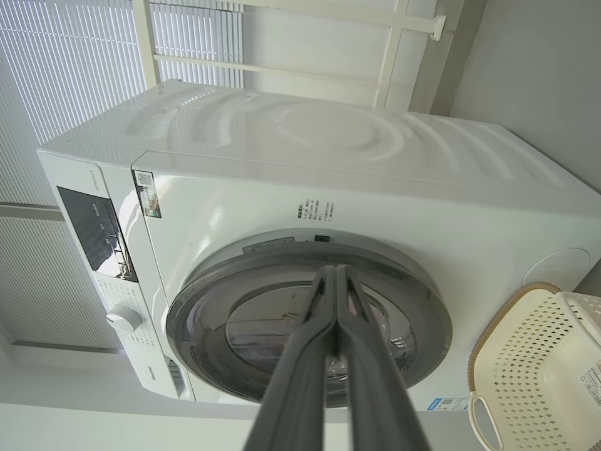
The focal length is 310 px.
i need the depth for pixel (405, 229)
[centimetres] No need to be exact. Roughly 43 cm from the viewpoint.
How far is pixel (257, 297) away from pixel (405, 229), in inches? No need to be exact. They're about 10 in apart.
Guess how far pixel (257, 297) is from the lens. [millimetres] 485 mm, roughly.
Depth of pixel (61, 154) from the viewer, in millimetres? 417 mm or so.
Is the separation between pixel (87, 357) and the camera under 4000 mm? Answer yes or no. yes
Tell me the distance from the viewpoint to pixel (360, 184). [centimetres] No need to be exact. It's about 42 cm away.
